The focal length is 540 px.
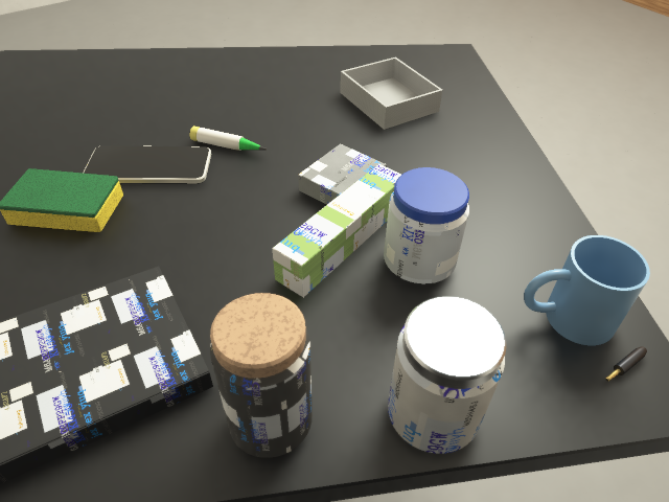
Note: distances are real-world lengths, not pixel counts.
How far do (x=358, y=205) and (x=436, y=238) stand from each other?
10.7 cm

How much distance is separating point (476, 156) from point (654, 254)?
4.328 feet

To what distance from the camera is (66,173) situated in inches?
25.55

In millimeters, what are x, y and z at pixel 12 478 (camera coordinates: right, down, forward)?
(-242, 172, 428)

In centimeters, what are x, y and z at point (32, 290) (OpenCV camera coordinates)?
(-29.8, 3.9, 56.1)

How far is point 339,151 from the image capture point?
2.284 ft

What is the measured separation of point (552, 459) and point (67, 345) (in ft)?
1.392

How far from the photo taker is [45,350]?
1.581 feet

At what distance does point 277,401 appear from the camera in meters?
0.377

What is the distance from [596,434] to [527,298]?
13.1cm

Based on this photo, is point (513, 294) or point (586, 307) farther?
point (513, 294)

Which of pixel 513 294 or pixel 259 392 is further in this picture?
pixel 513 294

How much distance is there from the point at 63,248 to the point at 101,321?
0.144 metres

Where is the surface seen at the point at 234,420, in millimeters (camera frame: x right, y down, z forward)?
(-73, 124, 405)

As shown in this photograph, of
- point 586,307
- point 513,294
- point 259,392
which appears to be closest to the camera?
point 259,392

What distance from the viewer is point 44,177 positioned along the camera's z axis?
2.109 feet

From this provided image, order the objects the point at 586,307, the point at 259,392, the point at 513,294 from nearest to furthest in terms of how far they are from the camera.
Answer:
the point at 259,392, the point at 586,307, the point at 513,294

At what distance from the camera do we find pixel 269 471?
0.432 m

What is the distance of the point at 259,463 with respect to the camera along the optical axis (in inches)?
17.16

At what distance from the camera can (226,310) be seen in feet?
1.245

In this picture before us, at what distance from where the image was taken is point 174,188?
677 millimetres

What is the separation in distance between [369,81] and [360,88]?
0.253 feet
